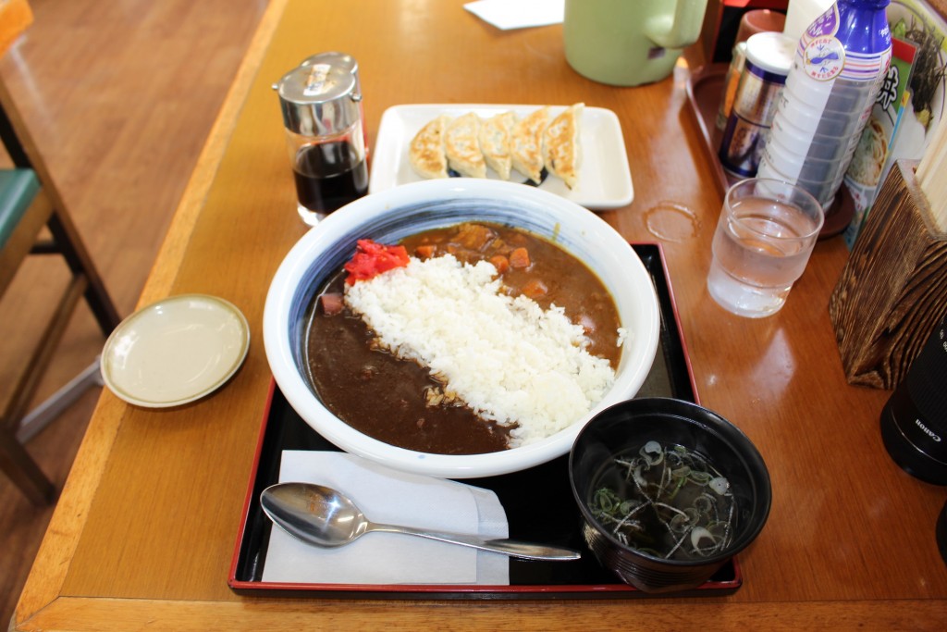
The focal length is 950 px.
Is the curry rice dish at 463,340 at a shallower depth than point 438,139?
Answer:
yes
How far does the camera sit from the metal spoon at 350,522?
Answer:
51.2 cm
Could you estimate how far the white paper napkin at 397,511 is from the camera?
Answer:
52.3 cm
the white rectangular plate at 592,171 or point 850,9 nearer to camera
Answer:
point 850,9
Please report the distance between the lens and the stainless steel soy sauce dispenser at 323,135.
Answer:
66.9 cm
Depth to point 879,157, please.
Answer:
65.7 cm
